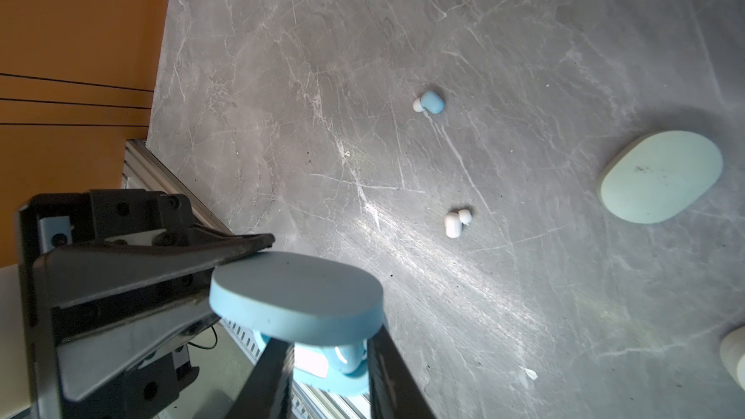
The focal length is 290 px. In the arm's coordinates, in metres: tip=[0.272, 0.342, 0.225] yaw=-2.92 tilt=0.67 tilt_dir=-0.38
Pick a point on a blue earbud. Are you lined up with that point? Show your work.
Blue earbud: at (346, 359)
Going straight down, the gripper lands at: (448, 208)
Error right in the image ≈ 0.002 m
Error up in the image ≈ -0.013 m
Image right, in the arm's axes = (cos(yaw), sin(yaw)) = (cos(-2.92), sin(-2.92)) = (-0.976, -0.220)
Image up, in the arm's axes = (-sin(yaw), cos(yaw)) = (0.220, -0.976)
Move = error right × image right + error up × image up = 0.002 × (-0.976, -0.220) + (-0.013) × (0.220, -0.976) = (-0.005, 0.012) m
Target = tip + move = (0.272, 0.342) + (-0.005, 0.012) = (0.267, 0.354) m
Distance to move = √((-0.005)² + 0.012²) = 0.013 m
Lined up (within 0.02 m)? 0.013 < 0.02, so yes
